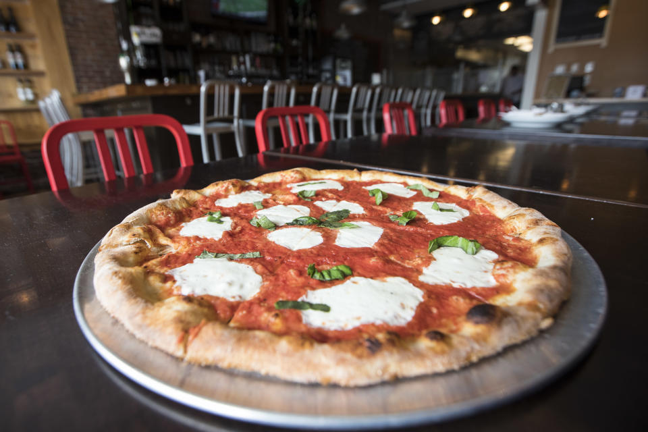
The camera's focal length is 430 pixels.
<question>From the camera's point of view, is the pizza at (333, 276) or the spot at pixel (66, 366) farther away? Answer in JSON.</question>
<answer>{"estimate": "pizza at (333, 276)"}</answer>
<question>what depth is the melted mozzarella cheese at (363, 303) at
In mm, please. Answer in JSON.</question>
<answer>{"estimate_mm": 349}</answer>
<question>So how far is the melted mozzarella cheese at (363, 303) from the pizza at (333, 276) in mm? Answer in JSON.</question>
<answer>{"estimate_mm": 50}</answer>
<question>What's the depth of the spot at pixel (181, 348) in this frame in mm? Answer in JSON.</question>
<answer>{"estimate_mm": 295}</answer>
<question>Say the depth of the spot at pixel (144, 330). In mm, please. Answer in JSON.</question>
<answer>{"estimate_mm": 311}</answer>
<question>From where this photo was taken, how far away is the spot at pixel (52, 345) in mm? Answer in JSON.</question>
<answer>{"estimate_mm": 311}</answer>
